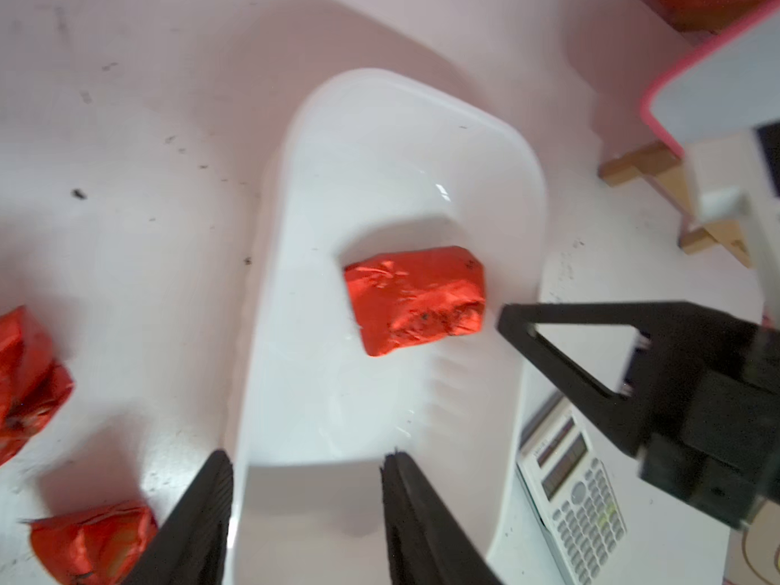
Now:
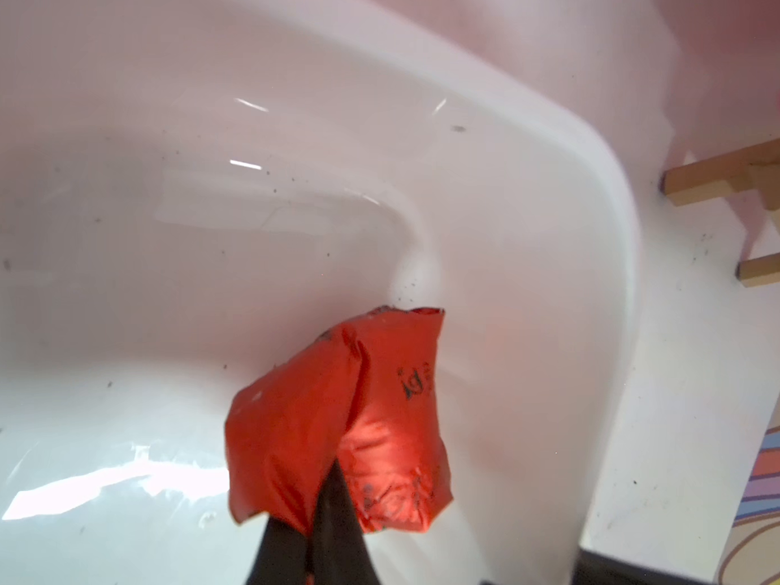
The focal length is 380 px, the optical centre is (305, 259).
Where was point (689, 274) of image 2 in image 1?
[635, 238]
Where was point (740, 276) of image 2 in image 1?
[681, 245]
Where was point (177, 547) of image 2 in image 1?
[334, 337]
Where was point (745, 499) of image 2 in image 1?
hidden
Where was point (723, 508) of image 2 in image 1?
hidden
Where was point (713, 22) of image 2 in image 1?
[615, 77]
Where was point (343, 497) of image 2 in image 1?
on the gripper
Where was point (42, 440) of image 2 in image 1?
[287, 260]
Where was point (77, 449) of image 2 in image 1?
[299, 268]
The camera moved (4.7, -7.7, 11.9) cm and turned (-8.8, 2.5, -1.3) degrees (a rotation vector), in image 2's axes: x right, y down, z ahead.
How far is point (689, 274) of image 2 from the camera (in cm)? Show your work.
Match in image 1: (635, 238)
Lens distortion: small
Corrected for the turn = (635, 238) rotated by (8.8, -2.5, 1.3) degrees = (614, 188)
Shift in y = 188 - 274 = -86 px
Pixels from centre = 188 - 259 = -71 px
Depth = (focal length * move down - pixels from centre * move ahead) / shift = (380 * (-7.7) - (-71) * 11.9) / (-86) = (-2926 - (-844.9)) / (-86) = -2081.1 / (-86) = 24.2 cm
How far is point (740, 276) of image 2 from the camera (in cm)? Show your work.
Match in image 1: (681, 245)
Lens distortion: small
Corrected for the turn = (681, 245) rotated by (8.8, -2.5, 1.3) degrees = (656, 196)
Shift in x = 656 - 740 = -84 px
Pixels from centre = 656 - 305 = 351 px
Depth = (focal length * move right - pixels from centre * move ahead) / shift = (380 * 4.7 - 351 * 11.9) / (-84) = (1786 - 4176.9) / (-84) = -2390.9 / (-84) = 28.5 cm
